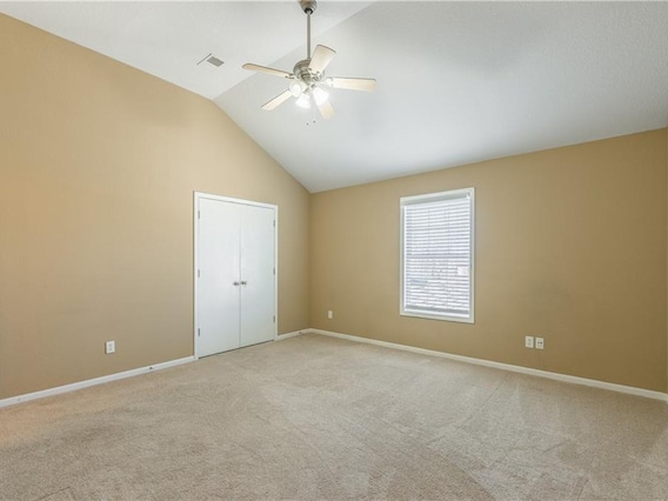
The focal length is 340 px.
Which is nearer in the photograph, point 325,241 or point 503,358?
point 503,358

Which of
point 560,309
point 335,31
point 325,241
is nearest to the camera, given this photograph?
point 335,31

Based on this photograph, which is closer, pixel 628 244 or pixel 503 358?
pixel 628 244

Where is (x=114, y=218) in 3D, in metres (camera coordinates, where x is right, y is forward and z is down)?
(-2.38, 3.69, -0.35)

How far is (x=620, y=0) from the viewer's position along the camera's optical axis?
227 centimetres

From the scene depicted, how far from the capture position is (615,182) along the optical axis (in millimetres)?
3388

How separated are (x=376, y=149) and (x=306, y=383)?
3008 mm

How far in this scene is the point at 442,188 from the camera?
4.58 m

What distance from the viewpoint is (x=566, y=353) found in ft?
11.9

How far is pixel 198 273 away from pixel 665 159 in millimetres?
5109

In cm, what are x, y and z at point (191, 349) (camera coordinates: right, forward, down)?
(-183, 436, 127)

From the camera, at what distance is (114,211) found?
369 cm

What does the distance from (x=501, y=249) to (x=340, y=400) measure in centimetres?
255

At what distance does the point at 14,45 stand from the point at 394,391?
15.5 feet

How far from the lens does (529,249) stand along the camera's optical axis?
12.7 ft

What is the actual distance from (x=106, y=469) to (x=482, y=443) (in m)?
2.45

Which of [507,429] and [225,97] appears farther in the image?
[225,97]

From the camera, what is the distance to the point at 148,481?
1.97m

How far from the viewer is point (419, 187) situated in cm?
481

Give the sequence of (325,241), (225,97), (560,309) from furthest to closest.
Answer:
1. (325,241)
2. (225,97)
3. (560,309)

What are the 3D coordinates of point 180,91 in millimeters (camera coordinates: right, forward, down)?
(-1906, 4234, -1980)

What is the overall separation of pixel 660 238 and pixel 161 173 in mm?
5217

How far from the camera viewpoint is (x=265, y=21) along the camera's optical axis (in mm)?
2984
